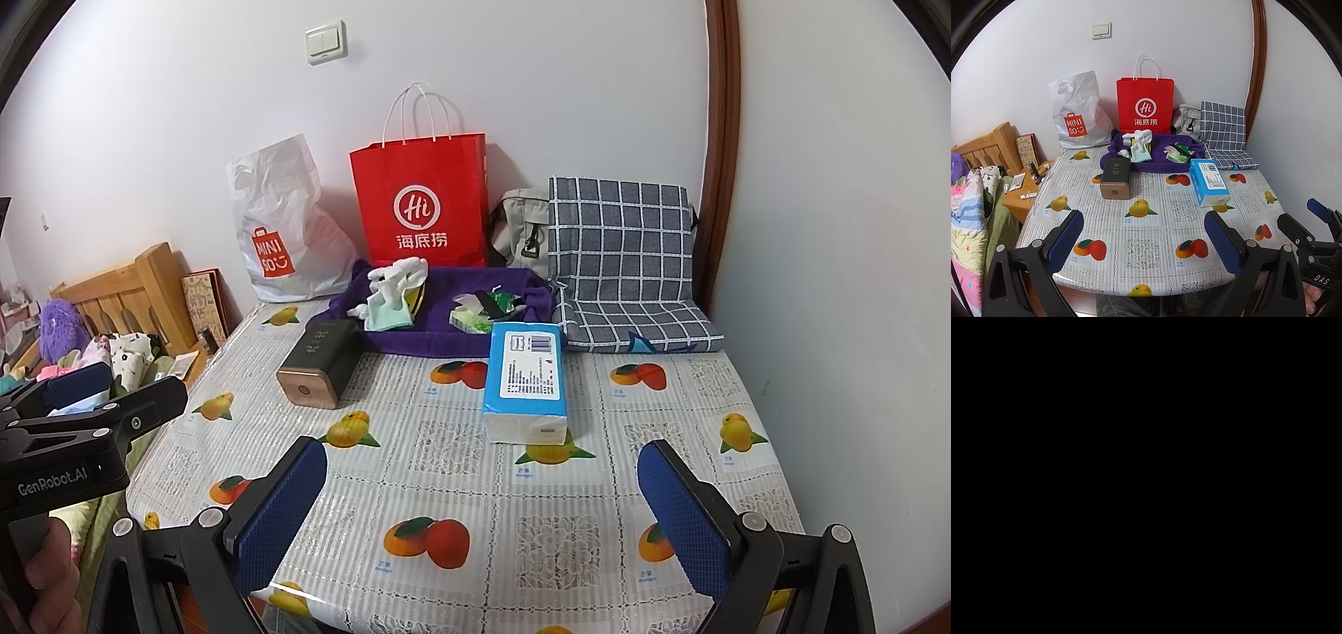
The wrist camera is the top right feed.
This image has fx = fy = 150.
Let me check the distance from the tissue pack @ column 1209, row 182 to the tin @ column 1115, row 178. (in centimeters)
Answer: Approximately 26.7 centimeters.
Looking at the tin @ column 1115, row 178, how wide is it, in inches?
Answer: roughly 3.1 inches
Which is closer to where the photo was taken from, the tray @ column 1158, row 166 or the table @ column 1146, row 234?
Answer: The table is in front.
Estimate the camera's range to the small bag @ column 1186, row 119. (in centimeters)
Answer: Roughly 63.7 centimeters from the viewpoint.
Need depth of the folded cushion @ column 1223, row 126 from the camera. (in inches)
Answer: It's roughly 23.0 inches from the lens.
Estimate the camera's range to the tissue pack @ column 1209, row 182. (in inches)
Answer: Around 16.1 inches.
